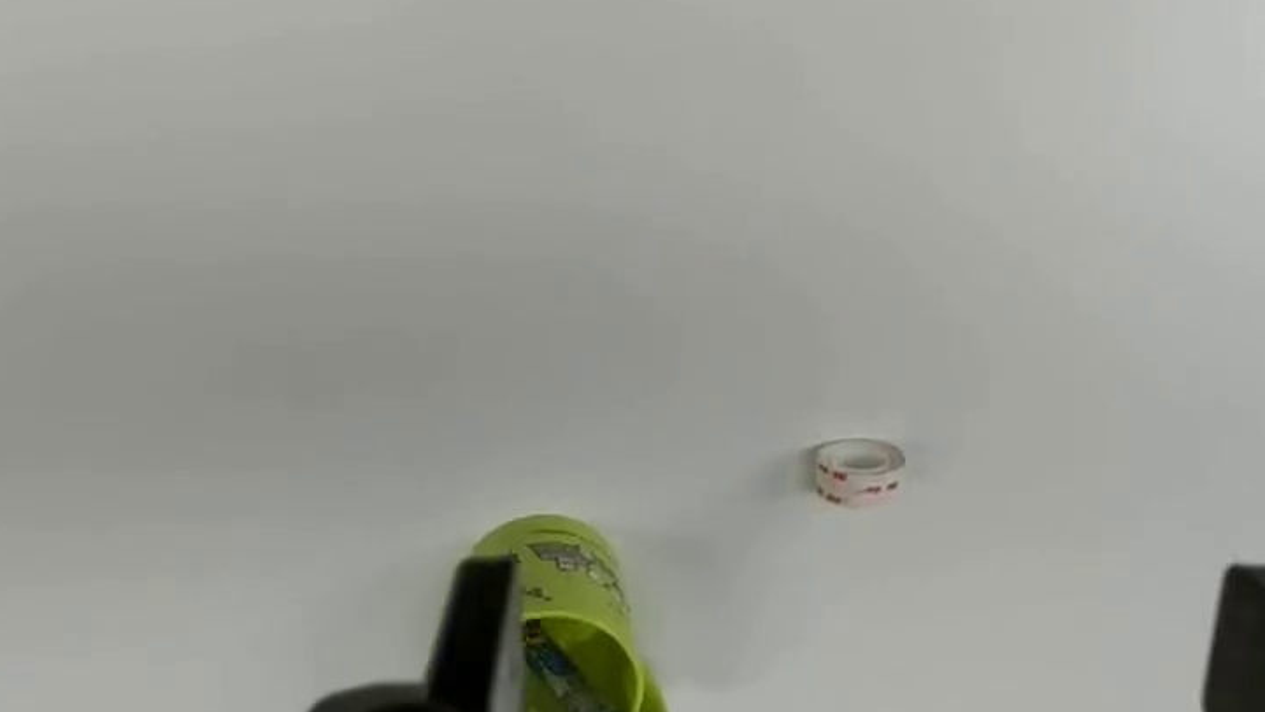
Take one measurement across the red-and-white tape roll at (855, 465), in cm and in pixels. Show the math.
True size ≈ 4.2 cm
Edges: (814, 472), (902, 472)
Size in the image = 902 − 814 = 88 px
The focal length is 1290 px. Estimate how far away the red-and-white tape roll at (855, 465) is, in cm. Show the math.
Depth = focal length × true size ÷ size in the image = 1290 × 4.2 ÷ 88 = 61.6 cm
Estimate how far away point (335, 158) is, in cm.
56.7
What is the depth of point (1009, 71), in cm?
58.1
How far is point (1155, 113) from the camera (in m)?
0.597
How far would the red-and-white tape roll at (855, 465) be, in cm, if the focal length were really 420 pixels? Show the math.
Depth = focal length × true size ÷ size in the image = 420 × 4.2 ÷ 88 = 20.0 cm
